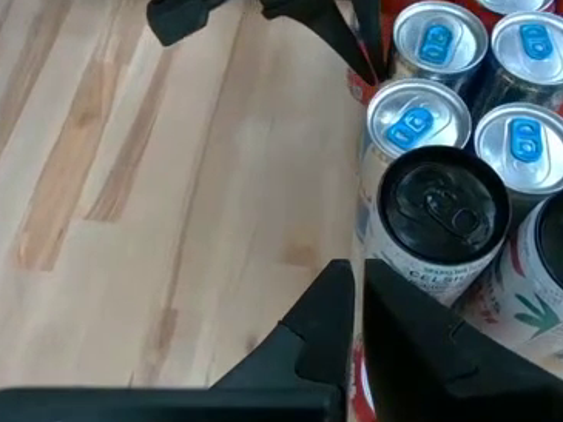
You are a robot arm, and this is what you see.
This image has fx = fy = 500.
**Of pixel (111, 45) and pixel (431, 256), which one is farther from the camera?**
Pixel (111, 45)

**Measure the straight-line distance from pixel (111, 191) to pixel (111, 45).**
Around 17.5 centimeters

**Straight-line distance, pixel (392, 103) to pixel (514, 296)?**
Around 11.0 centimeters

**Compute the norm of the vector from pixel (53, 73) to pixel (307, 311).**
Around 51.9 centimeters

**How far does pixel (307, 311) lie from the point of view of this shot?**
Around 7.9 centimeters

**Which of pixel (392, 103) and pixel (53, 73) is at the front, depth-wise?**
Pixel (392, 103)

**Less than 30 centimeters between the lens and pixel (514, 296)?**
Yes

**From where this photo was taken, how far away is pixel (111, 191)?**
Around 45.1 centimeters

